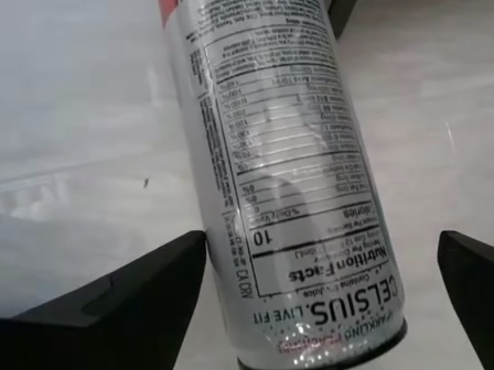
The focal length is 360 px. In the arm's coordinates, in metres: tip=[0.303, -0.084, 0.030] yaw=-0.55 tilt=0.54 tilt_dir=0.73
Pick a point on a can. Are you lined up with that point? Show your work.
Can: at (277, 147)
Spot straight below the gripper: (319, 245)
Error right in the image ≈ -0.016 m
Error up in the image ≈ 0.024 m
Image right, in the arm's axes = (cos(yaw), sin(yaw)) = (cos(-0.55), sin(-0.55)) = (0.853, -0.523)
Image up, in the arm's axes = (-sin(yaw), cos(yaw)) = (0.523, 0.853)
Move = error right * image right + error up * image up = -0.016 * (0.853, -0.523) + 0.024 * (0.523, 0.853) = (-0.001, 0.029) m
Target = tip + move = (0.303, -0.084) + (-0.001, 0.029) = (0.302, -0.055) m
Distance to move = sqrt((-0.001)^2 + 0.029^2) = 0.029 m
Lined up (within 0.02 m)? 0.029 >= 0.02, so no
